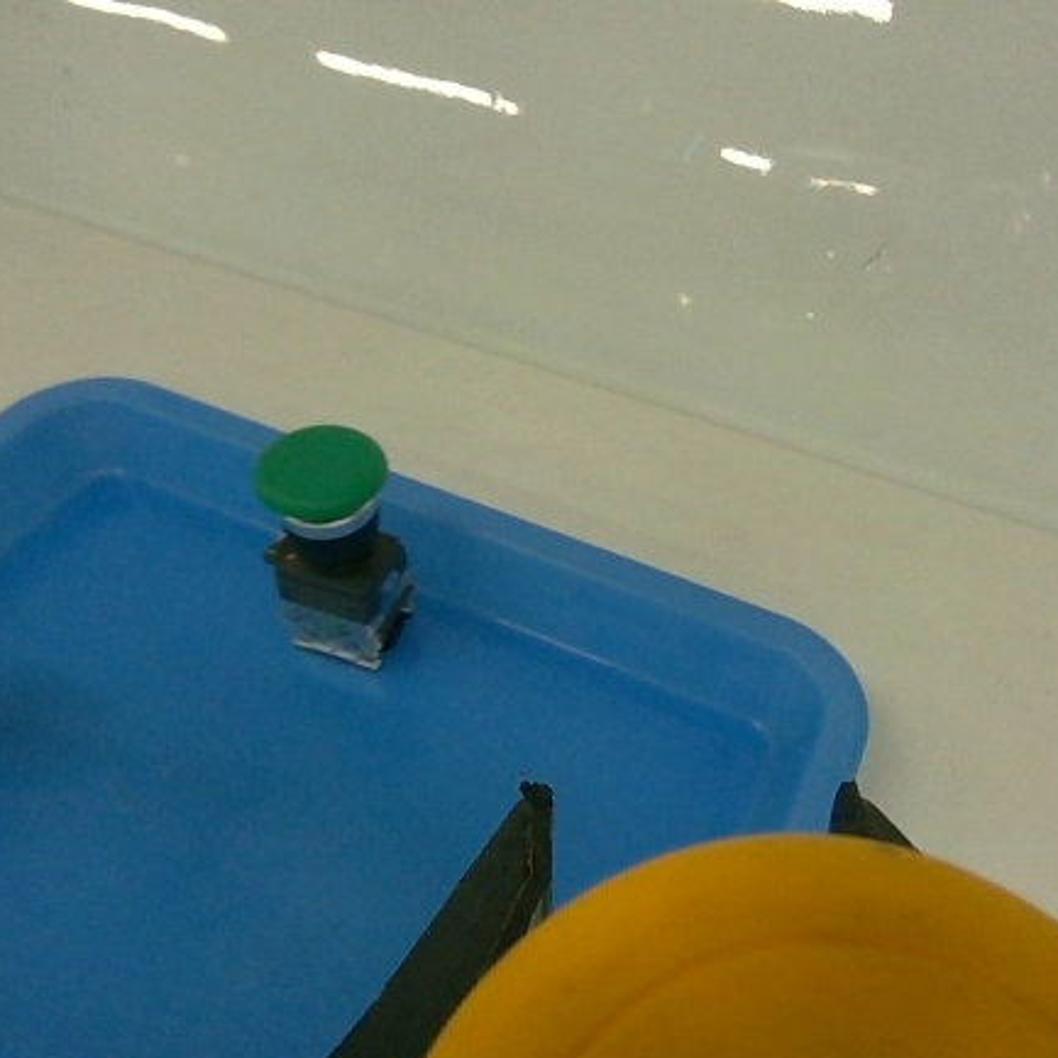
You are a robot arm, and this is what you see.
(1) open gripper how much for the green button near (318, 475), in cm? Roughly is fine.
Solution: 4 cm.
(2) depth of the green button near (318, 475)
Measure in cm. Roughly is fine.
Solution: 28 cm.
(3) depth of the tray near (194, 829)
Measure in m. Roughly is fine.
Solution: 0.28 m.
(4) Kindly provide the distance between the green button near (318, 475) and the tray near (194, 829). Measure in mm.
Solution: 110 mm.
